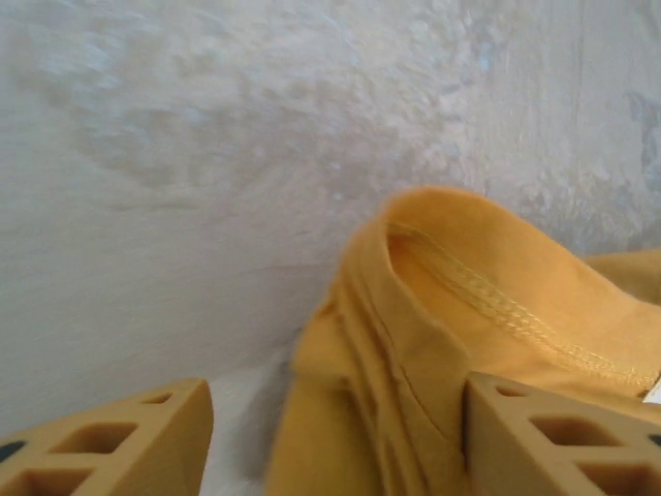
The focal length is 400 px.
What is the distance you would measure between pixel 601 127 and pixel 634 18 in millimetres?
79

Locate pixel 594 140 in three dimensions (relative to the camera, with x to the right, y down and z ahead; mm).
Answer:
(134, -53, 199)

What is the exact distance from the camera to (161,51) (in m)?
0.128

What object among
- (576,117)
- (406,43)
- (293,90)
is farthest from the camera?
(576,117)

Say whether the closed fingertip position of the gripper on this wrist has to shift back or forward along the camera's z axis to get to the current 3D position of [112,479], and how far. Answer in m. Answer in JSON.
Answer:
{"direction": "back", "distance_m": 0.038}

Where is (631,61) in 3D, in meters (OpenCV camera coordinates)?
(0.168, -0.101, 0.219)

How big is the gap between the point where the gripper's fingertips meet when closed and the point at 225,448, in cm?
4.9

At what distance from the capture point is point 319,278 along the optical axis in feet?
0.452

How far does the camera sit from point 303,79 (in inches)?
5.71

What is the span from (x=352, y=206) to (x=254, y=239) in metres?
0.038

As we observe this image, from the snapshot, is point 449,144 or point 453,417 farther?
point 449,144

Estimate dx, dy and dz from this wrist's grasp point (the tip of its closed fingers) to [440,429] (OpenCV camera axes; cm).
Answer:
(2.3, 0.4, -1.0)

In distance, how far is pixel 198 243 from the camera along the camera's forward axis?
0.125 metres

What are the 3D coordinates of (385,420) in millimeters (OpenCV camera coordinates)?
(13, 38, 87)

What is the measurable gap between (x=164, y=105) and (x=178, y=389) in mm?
88

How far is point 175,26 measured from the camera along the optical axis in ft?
0.429

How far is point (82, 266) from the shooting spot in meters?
0.113

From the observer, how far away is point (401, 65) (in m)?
0.162

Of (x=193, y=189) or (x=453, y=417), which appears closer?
(x=453, y=417)

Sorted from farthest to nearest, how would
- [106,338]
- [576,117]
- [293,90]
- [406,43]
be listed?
1. [576,117]
2. [406,43]
3. [293,90]
4. [106,338]

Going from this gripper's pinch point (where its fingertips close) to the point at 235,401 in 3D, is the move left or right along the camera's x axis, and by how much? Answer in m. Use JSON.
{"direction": "left", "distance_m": 0.028}

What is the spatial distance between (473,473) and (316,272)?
7.5cm

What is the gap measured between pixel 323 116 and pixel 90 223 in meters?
0.084

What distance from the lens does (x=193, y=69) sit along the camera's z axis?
0.431 feet

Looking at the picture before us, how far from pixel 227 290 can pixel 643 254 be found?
19.3cm

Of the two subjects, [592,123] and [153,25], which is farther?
[592,123]

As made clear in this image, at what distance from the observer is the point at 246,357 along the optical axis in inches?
4.94
